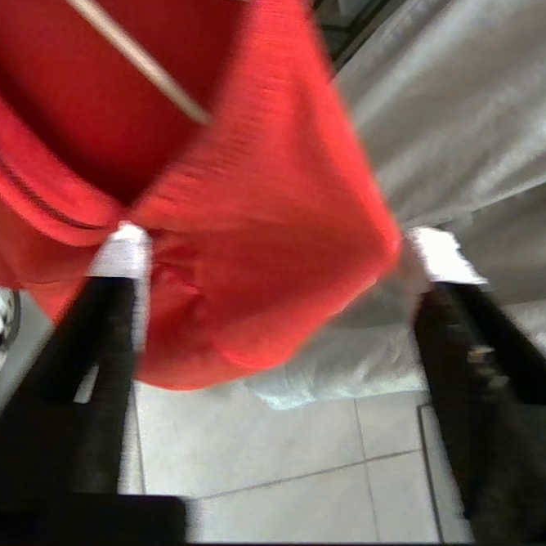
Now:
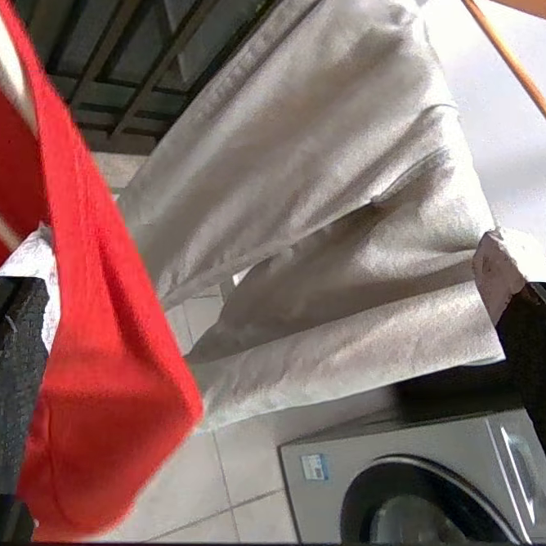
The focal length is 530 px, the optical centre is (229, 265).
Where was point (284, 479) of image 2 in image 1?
[422, 439]
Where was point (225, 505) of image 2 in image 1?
[359, 458]
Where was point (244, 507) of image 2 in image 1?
[379, 462]
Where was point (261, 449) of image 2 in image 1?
[400, 407]
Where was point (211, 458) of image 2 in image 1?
[348, 411]
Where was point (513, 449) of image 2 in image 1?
out of view
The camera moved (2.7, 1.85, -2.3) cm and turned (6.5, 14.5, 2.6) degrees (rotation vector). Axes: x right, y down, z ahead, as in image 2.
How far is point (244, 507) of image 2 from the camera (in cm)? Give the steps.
Match in image 1: (379, 462)
Lens distortion: small
Corrected for the turn = (379, 462) rotated by (-6.5, -14.5, -2.6) degrees = (255, 520)
Disparity in y = 520 - 507 = 13 px
Pixels from centre = 520 - 265 = 255 px
Depth = (focal length * move down - pixels from centre * move ahead) / disparity = (530 * 1.85 - 255 * (-2.3)) / 13 = (980.5 - (-586.5)) / 13 = 1567 / 13 = 120.5 cm
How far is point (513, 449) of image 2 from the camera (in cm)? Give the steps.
Match in image 1: out of view, so can't triangulate
Depth: about 92.9 cm
